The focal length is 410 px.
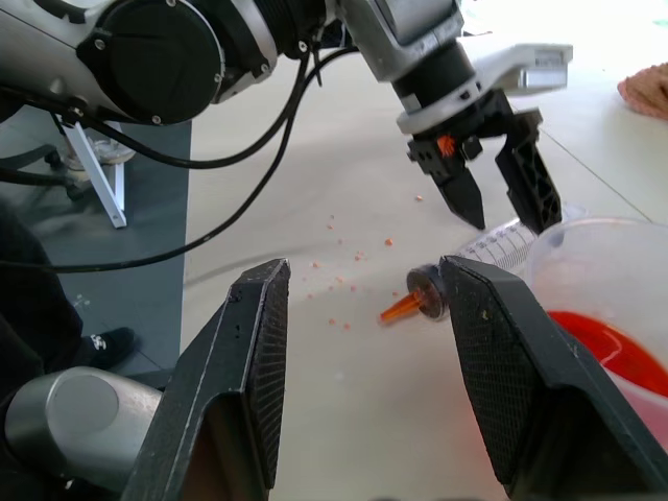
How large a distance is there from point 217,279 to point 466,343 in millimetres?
243

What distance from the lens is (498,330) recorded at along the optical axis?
0.229 feet

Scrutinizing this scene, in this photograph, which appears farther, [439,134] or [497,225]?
[497,225]

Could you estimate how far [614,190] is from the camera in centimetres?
35.1

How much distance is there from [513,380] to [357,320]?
0.20 metres

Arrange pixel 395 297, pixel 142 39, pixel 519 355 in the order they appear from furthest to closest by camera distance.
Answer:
pixel 395 297
pixel 142 39
pixel 519 355

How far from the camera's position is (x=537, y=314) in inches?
2.67

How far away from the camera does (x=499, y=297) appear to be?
0.235 feet

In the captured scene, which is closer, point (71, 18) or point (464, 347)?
point (464, 347)

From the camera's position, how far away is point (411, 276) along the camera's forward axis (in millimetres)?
257

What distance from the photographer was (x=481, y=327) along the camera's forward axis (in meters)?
0.08

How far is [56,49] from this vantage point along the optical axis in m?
0.20

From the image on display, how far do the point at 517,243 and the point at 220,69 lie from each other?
22.5 cm

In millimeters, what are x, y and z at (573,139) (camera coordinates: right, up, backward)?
(251, 113, -415)

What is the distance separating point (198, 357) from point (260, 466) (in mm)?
21

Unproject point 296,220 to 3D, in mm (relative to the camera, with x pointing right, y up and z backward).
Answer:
(-25, 24, -341)

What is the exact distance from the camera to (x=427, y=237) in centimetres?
31.7

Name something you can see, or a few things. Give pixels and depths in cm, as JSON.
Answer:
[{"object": "syringe", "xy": [491, 249], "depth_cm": 29.0}]
